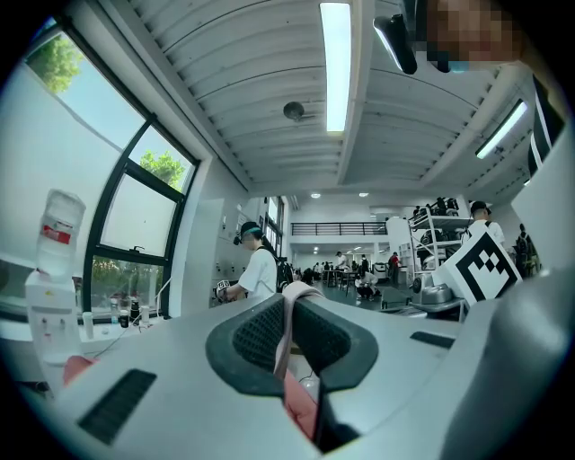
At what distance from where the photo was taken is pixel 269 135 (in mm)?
1728

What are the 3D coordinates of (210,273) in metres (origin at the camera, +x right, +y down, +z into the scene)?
(-0.750, 0.451, 1.229)

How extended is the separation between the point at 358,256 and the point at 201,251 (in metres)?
4.66

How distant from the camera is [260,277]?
3.374ft

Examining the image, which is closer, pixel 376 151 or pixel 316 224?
pixel 376 151

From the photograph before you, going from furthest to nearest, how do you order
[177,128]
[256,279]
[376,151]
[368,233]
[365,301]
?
[368,233], [365,301], [376,151], [177,128], [256,279]

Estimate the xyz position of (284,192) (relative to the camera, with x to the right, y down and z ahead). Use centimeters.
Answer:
(-3.6, -74.4, 279.1)

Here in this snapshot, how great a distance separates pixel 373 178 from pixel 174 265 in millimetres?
3558

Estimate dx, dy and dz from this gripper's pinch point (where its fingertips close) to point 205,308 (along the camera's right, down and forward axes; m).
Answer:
(-0.817, 0.752, 1.032)

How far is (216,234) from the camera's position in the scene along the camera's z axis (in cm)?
134.0

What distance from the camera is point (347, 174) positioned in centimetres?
245.8

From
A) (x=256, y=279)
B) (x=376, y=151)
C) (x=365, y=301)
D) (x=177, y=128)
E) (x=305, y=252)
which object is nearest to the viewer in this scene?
(x=256, y=279)

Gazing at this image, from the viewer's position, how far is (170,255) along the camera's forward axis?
1370mm

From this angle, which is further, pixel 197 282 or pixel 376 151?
pixel 376 151

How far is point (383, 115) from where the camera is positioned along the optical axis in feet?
3.95

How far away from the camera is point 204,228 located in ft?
4.58

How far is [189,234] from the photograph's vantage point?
4.667 ft

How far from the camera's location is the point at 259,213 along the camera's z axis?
11.780ft

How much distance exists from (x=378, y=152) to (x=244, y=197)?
263.3 centimetres

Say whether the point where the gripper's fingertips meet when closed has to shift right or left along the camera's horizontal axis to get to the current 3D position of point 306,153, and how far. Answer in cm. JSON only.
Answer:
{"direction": "right", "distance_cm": 32.7}

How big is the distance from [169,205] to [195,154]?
0.86 metres

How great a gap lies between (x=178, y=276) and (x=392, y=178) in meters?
3.90

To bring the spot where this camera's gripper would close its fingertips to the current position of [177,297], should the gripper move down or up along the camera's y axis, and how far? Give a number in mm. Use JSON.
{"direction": "down", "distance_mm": 747}

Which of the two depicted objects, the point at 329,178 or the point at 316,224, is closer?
the point at 329,178

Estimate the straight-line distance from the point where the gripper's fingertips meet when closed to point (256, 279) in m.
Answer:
0.99

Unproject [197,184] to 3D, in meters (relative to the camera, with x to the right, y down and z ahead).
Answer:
(-1.217, -0.602, 1.642)

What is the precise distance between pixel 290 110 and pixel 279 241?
13.221 feet
